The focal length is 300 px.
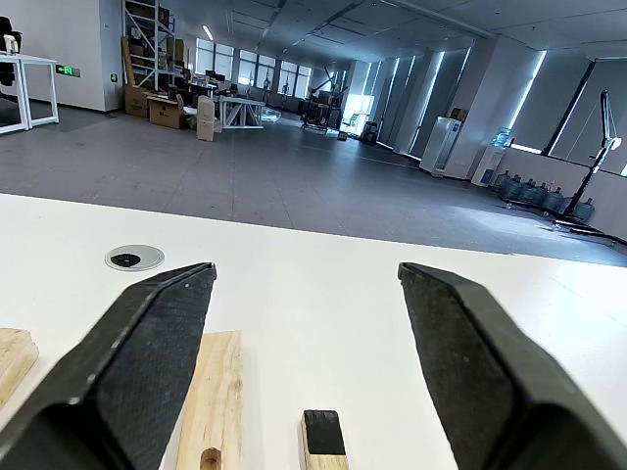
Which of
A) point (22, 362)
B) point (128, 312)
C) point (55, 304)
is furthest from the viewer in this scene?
point (55, 304)

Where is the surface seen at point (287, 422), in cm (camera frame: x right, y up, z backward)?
(-1.6, -12.0, -21.1)

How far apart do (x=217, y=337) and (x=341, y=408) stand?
4.37 inches

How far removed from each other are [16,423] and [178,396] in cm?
3.5

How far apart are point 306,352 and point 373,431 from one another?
8.3 cm

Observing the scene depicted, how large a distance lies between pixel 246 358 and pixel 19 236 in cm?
29.9

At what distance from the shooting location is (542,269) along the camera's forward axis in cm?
59.4

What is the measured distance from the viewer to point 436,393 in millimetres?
74

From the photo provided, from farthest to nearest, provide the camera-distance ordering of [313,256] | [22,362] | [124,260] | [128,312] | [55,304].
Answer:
[313,256] → [124,260] → [55,304] → [22,362] → [128,312]

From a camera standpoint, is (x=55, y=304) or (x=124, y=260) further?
(x=124, y=260)

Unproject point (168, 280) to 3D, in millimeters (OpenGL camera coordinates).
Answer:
(-37, -7, -77)

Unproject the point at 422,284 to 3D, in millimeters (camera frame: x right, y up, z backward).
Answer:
(32, -9, -84)

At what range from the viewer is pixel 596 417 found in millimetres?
43

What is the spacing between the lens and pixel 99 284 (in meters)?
0.291

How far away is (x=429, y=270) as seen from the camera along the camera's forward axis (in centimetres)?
8.6

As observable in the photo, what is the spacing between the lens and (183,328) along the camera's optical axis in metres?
0.078

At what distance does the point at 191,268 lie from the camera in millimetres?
90

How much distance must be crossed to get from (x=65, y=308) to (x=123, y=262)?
8.1cm

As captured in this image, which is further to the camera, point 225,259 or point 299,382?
point 225,259

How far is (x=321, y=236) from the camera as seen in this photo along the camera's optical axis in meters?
0.506

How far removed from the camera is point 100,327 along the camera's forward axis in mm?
61

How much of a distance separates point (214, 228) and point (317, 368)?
27.4 cm

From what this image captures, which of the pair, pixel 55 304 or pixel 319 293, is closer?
pixel 55 304
